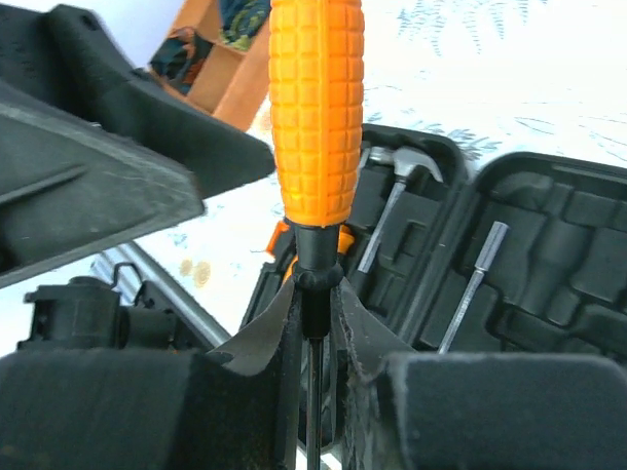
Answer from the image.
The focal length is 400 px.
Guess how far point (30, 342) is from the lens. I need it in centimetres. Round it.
about 36 cm
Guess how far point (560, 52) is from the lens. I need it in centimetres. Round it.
about 28 cm
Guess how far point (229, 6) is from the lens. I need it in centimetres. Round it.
about 49 cm
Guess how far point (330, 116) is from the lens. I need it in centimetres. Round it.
about 10 cm
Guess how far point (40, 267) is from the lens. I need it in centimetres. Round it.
about 12 cm
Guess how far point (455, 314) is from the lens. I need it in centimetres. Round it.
about 26 cm
